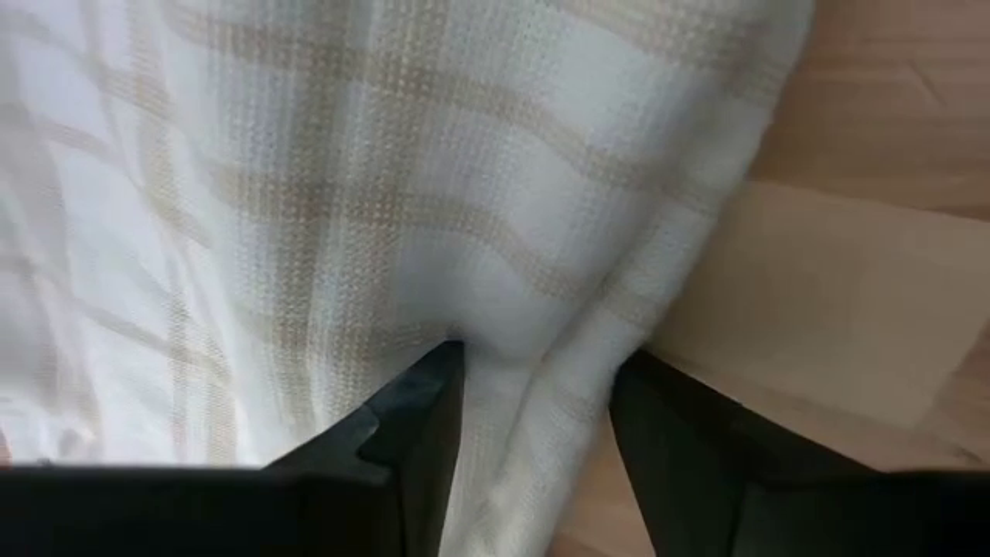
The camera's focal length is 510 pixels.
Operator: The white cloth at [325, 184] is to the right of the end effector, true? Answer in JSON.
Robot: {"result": false}
